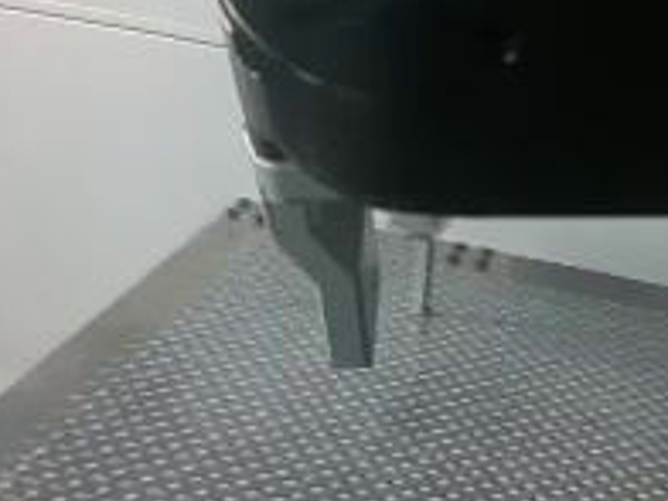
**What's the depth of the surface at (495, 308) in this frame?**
96.0 centimeters, roughly.

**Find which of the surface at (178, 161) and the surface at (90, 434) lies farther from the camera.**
That would be the surface at (178, 161).

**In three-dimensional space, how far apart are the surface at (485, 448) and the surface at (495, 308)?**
Around 22.0 centimeters.

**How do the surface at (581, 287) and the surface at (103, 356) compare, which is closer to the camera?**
Looks like the surface at (103, 356).

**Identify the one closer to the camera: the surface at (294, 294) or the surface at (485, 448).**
I'd say the surface at (485, 448).

